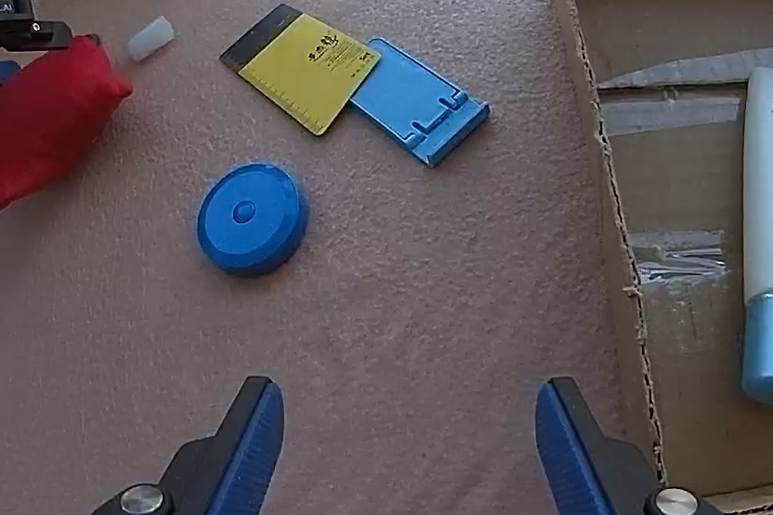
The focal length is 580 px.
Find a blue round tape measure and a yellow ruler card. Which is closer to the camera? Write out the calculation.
Blue round tape measure: at (252, 219), depth ≈ 23.5 cm
Yellow ruler card: at (298, 59), depth ≈ 28.1 cm
Depths: 23.5 < 28.1
Answer: blue round tape measure
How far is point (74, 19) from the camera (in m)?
0.375
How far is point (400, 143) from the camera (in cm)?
24.7
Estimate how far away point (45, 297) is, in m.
0.266
